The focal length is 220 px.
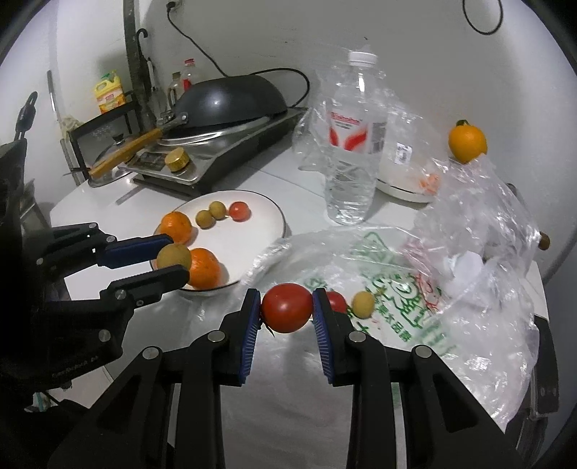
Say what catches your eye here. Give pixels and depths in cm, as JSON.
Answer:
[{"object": "printed plastic bag", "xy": [392, 288], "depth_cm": 22.2}, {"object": "red tomato", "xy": [287, 312], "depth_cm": 10.7}]

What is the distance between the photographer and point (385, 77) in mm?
399

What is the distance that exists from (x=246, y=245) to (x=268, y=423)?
0.662ft

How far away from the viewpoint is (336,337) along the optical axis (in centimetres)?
7.9

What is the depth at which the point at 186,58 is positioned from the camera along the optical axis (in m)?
0.603

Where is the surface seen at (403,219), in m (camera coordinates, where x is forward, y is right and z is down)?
(0.308, 0.183, -0.026)

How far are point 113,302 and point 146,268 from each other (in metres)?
0.194

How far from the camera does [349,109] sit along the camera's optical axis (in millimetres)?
202

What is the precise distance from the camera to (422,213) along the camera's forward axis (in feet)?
0.710

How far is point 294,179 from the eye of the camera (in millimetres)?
399

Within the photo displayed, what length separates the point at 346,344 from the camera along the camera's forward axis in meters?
0.074

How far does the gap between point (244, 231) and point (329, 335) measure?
0.227 metres

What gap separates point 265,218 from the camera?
0.962ft

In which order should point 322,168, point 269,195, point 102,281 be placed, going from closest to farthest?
point 102,281 < point 269,195 < point 322,168

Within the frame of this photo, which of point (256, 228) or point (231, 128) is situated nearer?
point (256, 228)

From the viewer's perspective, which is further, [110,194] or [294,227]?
[110,194]

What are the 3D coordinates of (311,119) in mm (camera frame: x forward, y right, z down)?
(339, 45, -197)

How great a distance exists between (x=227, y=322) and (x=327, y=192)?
240 mm
